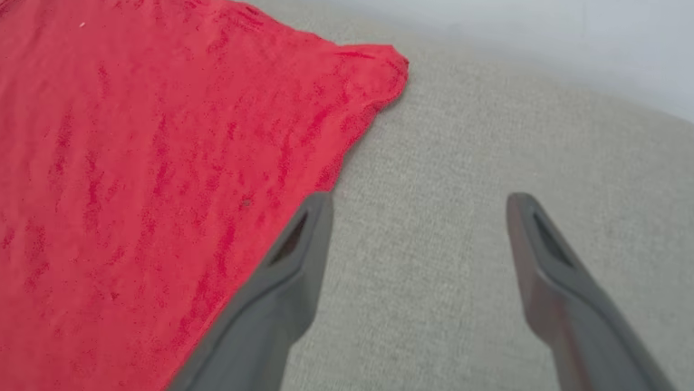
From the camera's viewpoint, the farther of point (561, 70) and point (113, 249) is point (561, 70).
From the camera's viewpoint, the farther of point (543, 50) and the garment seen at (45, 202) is point (543, 50).
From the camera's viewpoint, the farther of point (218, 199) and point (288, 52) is point (288, 52).
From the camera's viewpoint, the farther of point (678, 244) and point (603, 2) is point (603, 2).
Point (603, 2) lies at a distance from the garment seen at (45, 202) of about 510 mm.
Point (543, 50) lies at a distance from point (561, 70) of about 35 mm.
